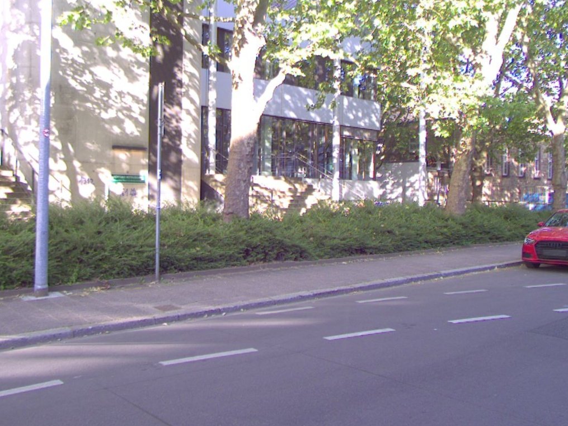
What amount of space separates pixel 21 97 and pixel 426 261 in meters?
12.2

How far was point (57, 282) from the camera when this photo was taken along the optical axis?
8146 millimetres

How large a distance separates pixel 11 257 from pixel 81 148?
9.11 meters

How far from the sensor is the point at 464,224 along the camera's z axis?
17052mm

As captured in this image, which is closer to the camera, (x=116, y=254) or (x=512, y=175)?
(x=116, y=254)

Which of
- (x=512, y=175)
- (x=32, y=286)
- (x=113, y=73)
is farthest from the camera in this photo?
(x=512, y=175)

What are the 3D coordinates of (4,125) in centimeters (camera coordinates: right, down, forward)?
(-850, -256, 1611)

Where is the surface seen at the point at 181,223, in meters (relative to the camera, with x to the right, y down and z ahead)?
(-1.99, 0.19, 10.56)

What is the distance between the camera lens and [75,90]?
1624cm

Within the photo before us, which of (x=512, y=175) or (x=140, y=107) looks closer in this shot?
(x=140, y=107)

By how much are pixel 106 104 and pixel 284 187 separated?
318 inches

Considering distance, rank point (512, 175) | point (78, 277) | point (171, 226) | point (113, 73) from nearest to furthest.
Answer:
point (78, 277) < point (171, 226) < point (113, 73) < point (512, 175)

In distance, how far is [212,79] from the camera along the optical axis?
21.1m

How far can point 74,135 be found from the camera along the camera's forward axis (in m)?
16.3

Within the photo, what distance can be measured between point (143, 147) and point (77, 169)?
2.36 meters

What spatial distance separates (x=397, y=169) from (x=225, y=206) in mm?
35341

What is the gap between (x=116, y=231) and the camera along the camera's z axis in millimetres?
9596

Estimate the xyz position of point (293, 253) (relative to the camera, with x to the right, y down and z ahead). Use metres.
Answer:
(0.18, 0.80, 11.74)

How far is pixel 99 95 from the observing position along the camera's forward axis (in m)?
16.9

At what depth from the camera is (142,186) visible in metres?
18.1

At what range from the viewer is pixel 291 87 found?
29.6m

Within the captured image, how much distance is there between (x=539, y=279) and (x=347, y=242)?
394cm
